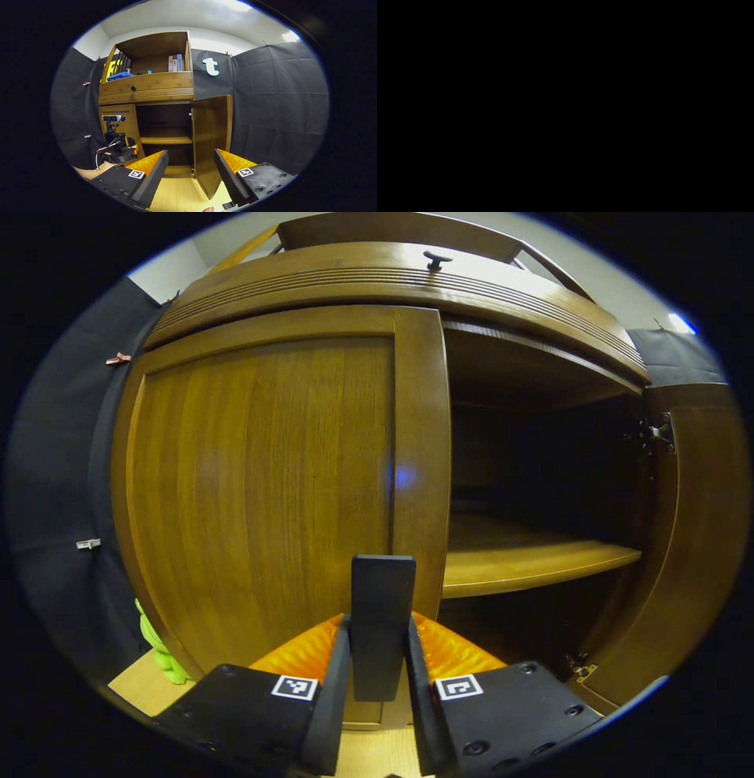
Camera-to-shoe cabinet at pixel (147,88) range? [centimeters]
The shoe cabinet at pixel (147,88) sits about 40.3 cm away.
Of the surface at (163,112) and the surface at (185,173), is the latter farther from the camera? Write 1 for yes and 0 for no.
0
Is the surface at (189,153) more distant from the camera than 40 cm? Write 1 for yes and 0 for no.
1
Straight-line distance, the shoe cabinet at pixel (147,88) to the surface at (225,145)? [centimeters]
Somewhere around 40.6 cm.
